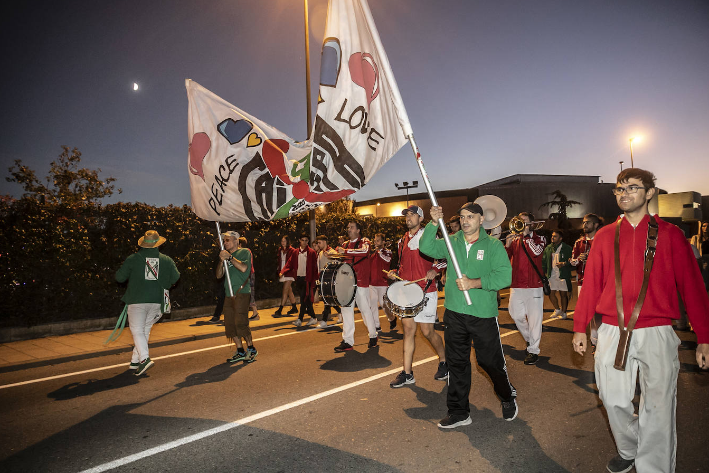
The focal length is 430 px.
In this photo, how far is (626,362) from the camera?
9.70 feet

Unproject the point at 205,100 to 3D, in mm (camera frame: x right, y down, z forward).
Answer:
(-2061, -1881, 5895)

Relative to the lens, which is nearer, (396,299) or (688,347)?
(396,299)

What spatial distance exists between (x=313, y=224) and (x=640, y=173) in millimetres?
11131

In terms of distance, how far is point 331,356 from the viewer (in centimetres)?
716

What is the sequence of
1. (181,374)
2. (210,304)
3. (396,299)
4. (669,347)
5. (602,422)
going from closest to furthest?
(669,347)
(602,422)
(396,299)
(181,374)
(210,304)

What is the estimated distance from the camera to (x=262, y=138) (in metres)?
5.48

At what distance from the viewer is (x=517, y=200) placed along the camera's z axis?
1892 inches

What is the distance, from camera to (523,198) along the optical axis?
158ft

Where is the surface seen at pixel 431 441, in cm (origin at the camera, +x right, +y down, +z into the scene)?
(68, 182, 380)

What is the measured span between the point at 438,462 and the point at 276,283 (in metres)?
11.5

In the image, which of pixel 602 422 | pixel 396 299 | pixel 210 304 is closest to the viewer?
pixel 602 422

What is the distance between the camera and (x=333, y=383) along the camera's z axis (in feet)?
18.3

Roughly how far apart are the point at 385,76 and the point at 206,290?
9934 mm

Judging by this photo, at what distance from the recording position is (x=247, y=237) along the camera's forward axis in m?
13.8

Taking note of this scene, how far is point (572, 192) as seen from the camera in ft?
167

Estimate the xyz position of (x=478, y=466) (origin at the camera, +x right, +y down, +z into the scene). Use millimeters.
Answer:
(961, 1795, 3336)

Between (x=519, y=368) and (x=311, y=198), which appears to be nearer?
(x=311, y=198)

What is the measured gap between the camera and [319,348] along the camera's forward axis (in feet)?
25.5

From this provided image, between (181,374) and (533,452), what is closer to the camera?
(533,452)

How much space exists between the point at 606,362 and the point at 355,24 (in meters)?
3.64

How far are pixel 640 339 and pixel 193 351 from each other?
23.5ft

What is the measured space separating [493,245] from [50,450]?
447 cm
